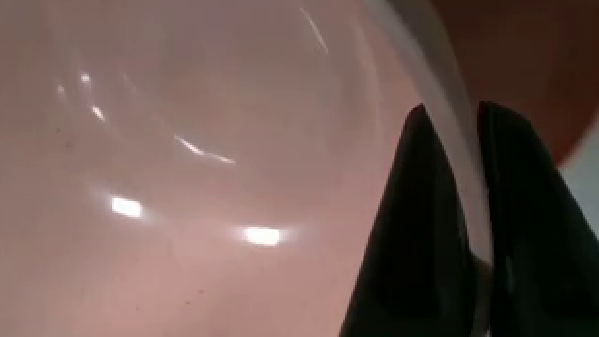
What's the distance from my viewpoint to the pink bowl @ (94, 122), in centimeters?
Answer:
18.8 centimeters
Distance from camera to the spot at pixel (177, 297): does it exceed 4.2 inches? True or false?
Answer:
true
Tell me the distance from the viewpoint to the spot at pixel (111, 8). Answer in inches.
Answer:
6.7 inches
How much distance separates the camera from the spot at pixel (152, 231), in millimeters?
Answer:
193 millimeters
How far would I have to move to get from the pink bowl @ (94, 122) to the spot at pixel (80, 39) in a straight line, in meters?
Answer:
0.024 meters
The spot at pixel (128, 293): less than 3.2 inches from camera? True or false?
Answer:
false
